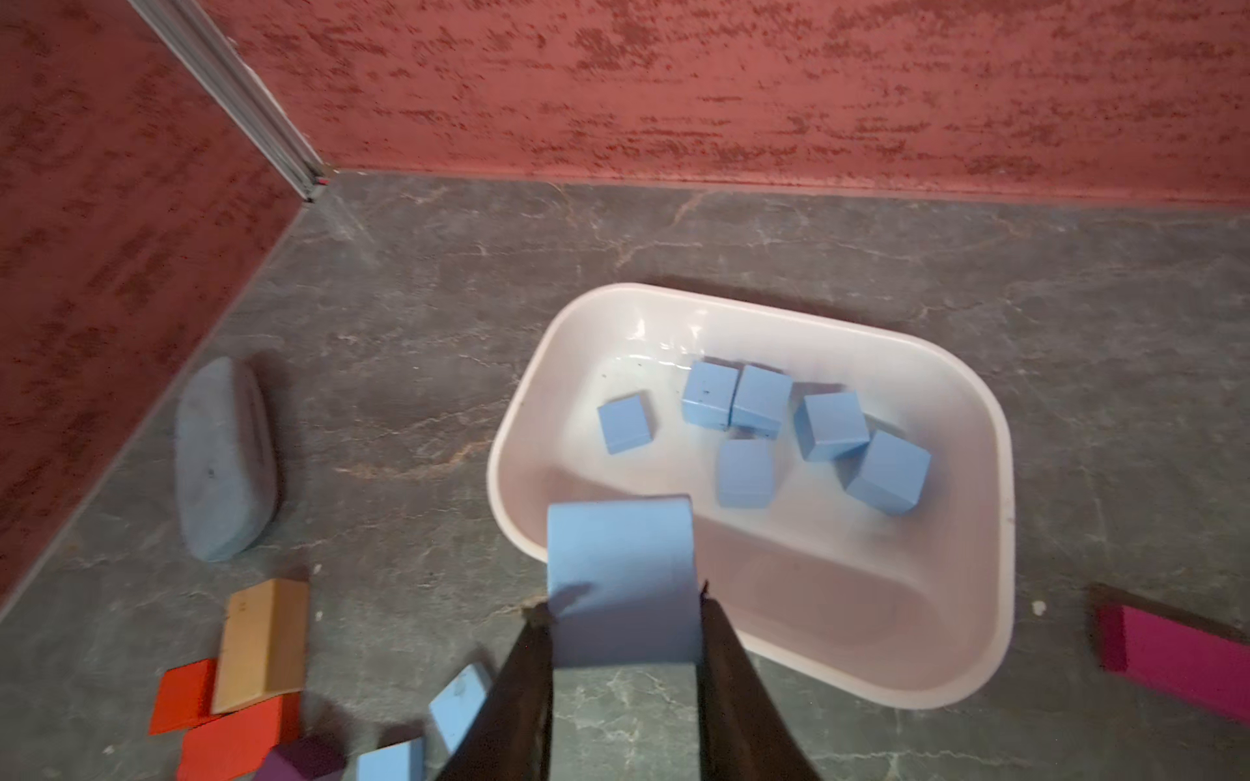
In a left-to-right scan of the image, is the white plastic tub at (866, 597) met after or before the midpoint?
after

Slicing the image top to bottom at a point between the yellow wooden brick at (267, 614) and the light blue building block at (887, 478), would the light blue building block at (887, 478) be in the left or right half?
right

If this photo were flipped horizontally, left to right, would the light blue building block at (887, 478) be on the left or right side of the yellow wooden brick at (267, 614)?
left

Picture a shutter sliding up over the image from the bottom. Which gets covered first: the matte sky-blue cube at (713, 381) or the yellow wooden brick at (267, 614)?
the yellow wooden brick

